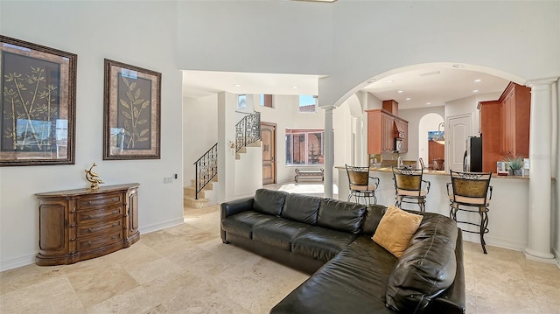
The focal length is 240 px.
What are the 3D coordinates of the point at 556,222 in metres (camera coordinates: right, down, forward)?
(3.61, 0.86, 3.18)

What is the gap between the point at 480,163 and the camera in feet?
18.8

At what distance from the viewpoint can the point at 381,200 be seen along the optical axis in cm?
495

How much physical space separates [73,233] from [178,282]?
5.28 feet

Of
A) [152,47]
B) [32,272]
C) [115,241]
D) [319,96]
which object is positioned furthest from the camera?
[319,96]

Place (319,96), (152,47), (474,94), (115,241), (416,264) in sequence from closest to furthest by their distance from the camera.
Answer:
(416,264), (115,241), (152,47), (319,96), (474,94)

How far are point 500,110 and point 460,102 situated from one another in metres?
2.44

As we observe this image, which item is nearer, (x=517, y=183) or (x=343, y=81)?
(x=517, y=183)

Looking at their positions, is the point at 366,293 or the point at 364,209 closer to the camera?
the point at 366,293

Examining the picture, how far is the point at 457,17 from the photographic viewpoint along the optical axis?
3.74m

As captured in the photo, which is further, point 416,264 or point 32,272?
point 32,272

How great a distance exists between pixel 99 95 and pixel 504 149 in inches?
310

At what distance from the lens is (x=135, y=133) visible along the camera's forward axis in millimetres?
4094

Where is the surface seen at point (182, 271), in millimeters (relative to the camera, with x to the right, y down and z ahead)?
(-1147, 1347, 2854)

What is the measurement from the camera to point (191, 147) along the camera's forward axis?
7.41 meters

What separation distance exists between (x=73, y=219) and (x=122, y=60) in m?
2.50

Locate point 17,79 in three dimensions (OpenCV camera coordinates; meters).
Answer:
(-3.19, -0.95, 2.95)

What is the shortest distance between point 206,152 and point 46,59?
430 centimetres

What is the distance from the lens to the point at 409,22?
414cm

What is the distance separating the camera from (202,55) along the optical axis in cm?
470

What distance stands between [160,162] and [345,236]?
3.49 metres

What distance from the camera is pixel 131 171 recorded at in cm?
408

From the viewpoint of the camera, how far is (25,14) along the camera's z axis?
303cm
